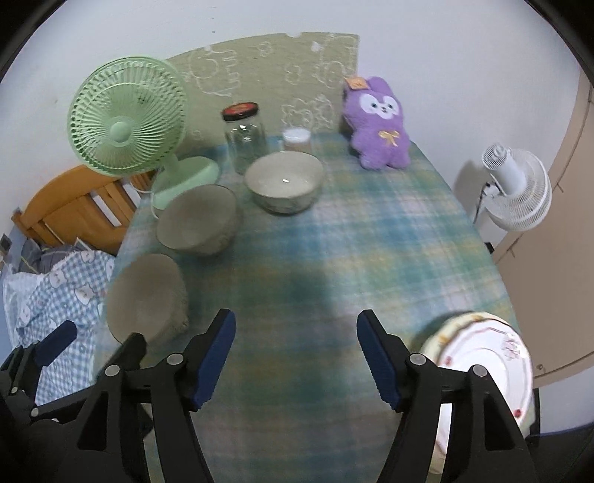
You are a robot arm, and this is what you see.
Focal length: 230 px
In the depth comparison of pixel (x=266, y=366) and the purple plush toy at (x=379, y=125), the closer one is pixel (x=266, y=366).
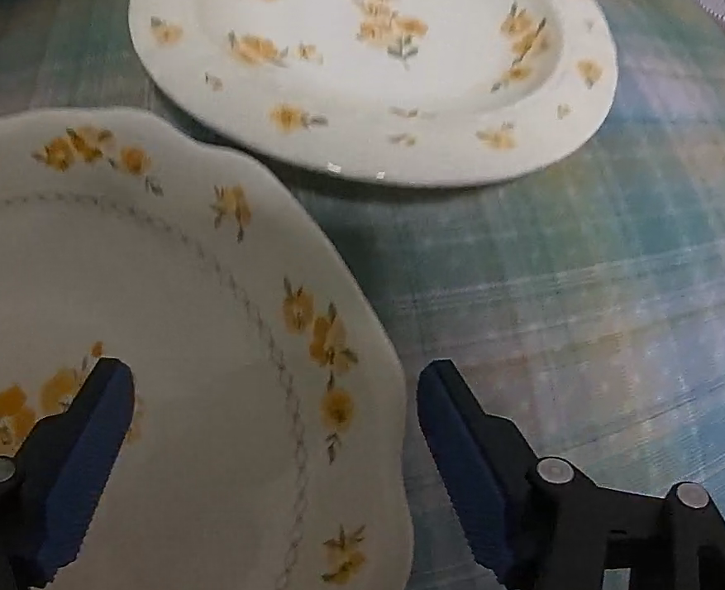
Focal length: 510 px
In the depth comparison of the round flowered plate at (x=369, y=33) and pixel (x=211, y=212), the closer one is pixel (x=211, y=212).
